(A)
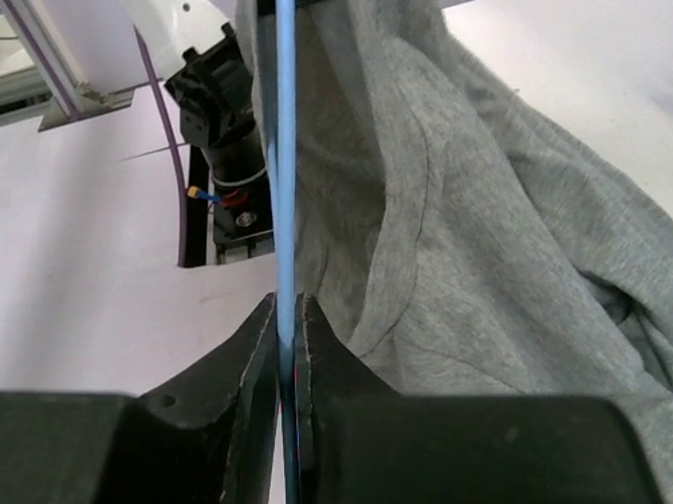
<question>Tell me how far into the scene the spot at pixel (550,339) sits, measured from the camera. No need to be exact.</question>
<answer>24 centimeters</answer>
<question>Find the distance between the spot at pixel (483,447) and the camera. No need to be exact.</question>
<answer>3 centimeters</answer>
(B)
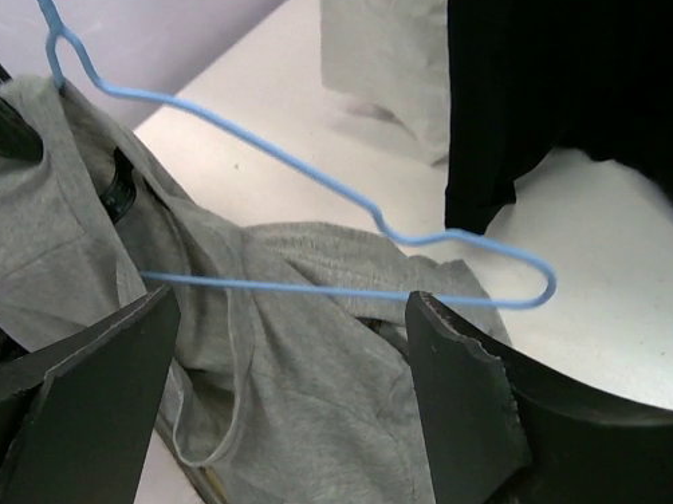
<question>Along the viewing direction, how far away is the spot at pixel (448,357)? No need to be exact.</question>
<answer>10 centimeters</answer>
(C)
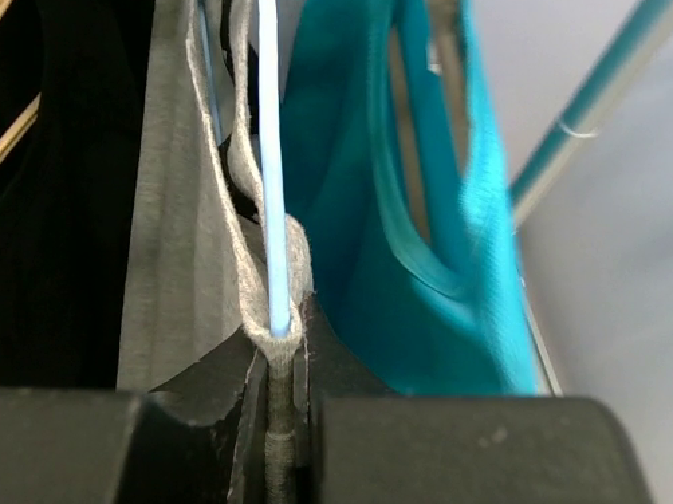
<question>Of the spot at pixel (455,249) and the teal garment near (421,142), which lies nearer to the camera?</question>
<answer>the spot at pixel (455,249)</answer>
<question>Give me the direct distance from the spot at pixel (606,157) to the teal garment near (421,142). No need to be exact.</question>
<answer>40 centimeters</answer>
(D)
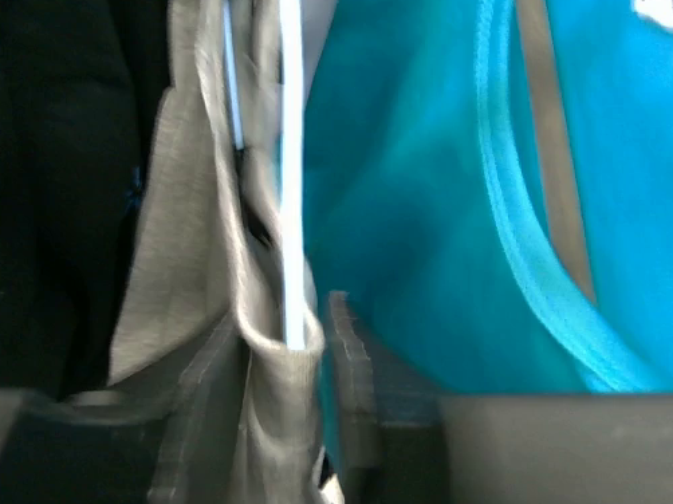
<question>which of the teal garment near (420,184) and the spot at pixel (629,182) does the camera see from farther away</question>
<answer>the teal garment near (420,184)</answer>
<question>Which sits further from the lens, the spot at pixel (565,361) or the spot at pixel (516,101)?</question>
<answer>the spot at pixel (516,101)</answer>
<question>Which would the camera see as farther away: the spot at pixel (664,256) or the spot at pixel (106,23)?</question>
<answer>the spot at pixel (106,23)</answer>
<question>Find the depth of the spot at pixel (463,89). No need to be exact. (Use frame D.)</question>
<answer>21 centimeters</answer>
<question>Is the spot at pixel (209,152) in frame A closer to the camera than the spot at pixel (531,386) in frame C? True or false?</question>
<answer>false</answer>
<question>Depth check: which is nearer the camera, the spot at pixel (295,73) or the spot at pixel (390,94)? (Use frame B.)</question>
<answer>the spot at pixel (390,94)</answer>
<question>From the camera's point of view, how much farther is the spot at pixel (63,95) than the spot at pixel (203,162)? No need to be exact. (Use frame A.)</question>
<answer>13 centimeters</answer>
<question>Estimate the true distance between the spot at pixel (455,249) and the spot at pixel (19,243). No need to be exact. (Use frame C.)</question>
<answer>22 centimeters</answer>
